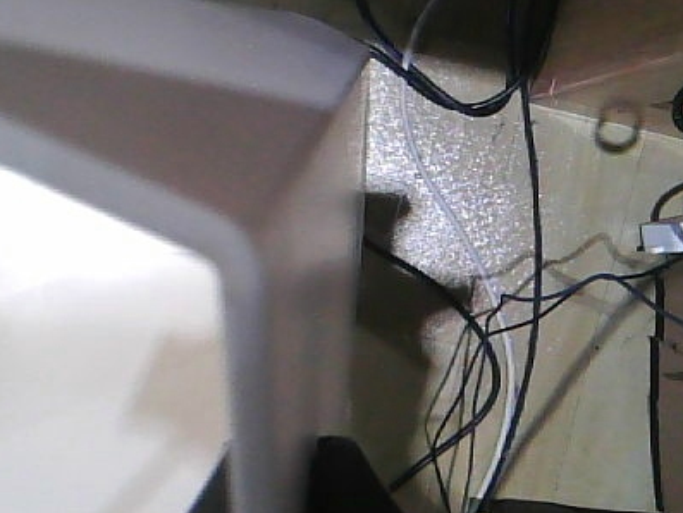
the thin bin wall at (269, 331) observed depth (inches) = 3.0
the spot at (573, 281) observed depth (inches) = 33.7
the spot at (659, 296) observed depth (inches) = 33.7
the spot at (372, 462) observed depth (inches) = 33.5
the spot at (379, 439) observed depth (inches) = 33.5
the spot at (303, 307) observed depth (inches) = 4.1
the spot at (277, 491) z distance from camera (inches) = 3.8
